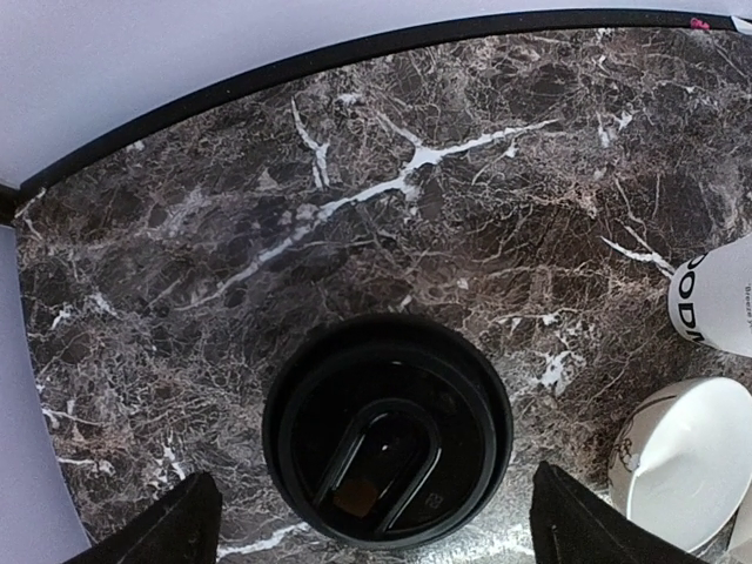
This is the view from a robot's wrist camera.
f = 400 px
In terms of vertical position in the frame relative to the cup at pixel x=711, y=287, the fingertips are further down.
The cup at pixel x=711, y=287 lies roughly 22.9 cm from the fingertips.
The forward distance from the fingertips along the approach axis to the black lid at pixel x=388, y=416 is 3.2 cm.
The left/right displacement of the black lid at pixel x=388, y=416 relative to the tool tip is 0.4 cm right.
